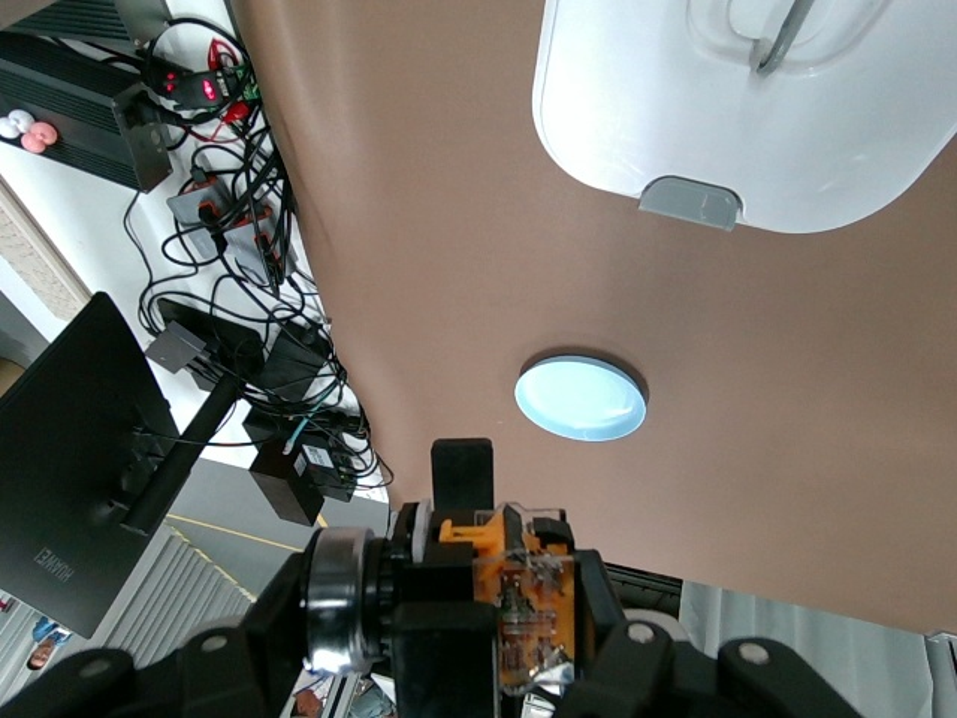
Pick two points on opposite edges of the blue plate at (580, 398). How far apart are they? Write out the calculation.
Real size ~ 18.3 cm
Edges: (515, 397), (645, 397)
Apparent size = 645 - 515 = 130 px
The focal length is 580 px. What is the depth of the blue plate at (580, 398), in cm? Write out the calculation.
Distance from the camera = focal length * real size / apparent size = 580 * 18.3 / 130 = 81.6 cm
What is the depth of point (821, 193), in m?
0.357
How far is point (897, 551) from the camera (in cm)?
92.1
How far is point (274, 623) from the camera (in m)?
0.122
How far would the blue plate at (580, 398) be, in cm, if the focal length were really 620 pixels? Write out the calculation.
Distance from the camera = focal length * real size / apparent size = 620 * 18.3 / 130 = 87.3 cm
